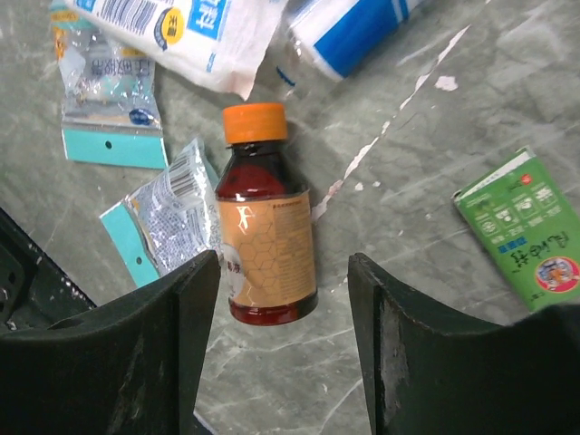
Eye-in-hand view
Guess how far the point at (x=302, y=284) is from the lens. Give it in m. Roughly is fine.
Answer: Roughly 0.16 meters from the viewpoint.
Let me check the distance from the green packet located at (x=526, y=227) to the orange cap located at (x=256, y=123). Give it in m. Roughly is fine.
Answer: It comes to 0.12 meters.
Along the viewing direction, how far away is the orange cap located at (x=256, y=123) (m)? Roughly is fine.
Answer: Close to 0.15 meters.
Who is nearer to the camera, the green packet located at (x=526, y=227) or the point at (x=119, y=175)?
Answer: The green packet located at (x=526, y=227) is the nearer one.
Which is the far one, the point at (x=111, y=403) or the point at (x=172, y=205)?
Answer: The point at (x=172, y=205) is further.
